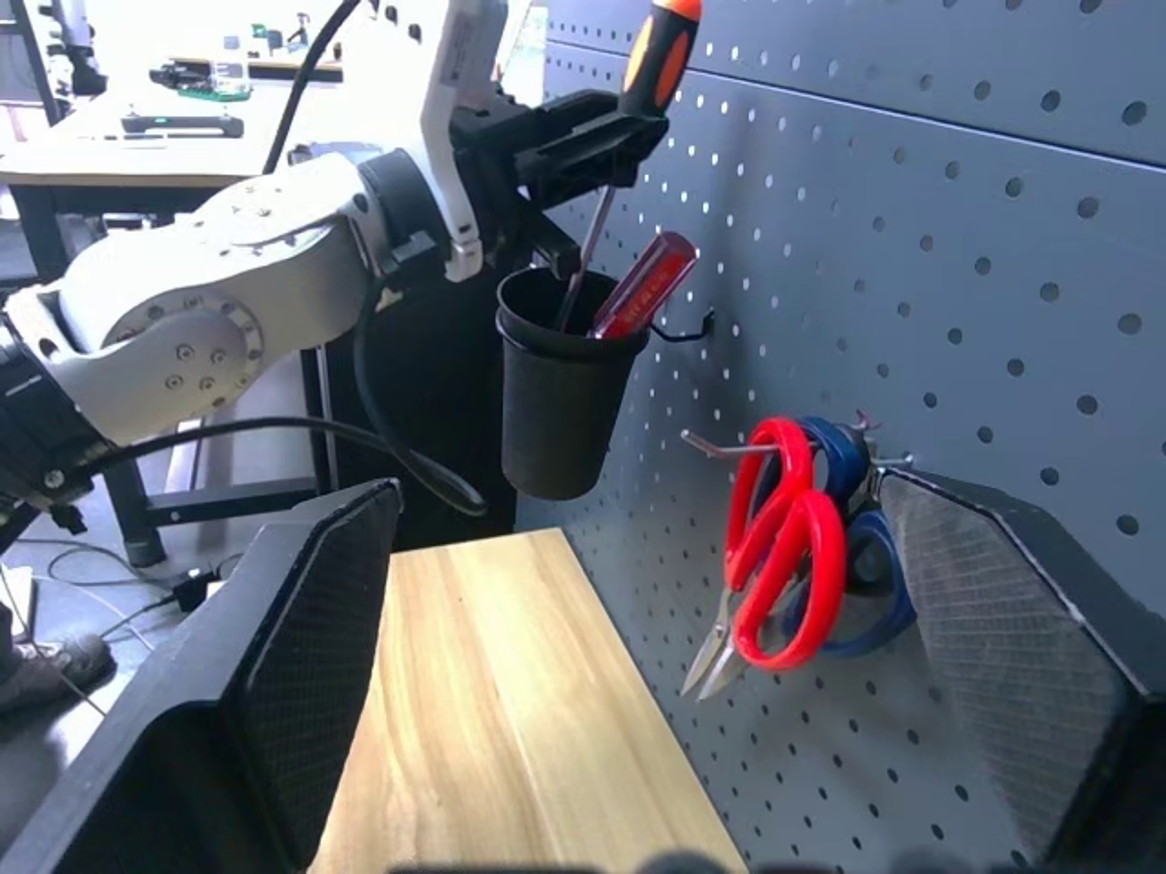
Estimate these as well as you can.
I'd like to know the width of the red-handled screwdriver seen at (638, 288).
0.9 inches.
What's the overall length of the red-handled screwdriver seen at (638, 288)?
2.4 inches.
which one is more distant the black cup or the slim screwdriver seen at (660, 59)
The black cup.
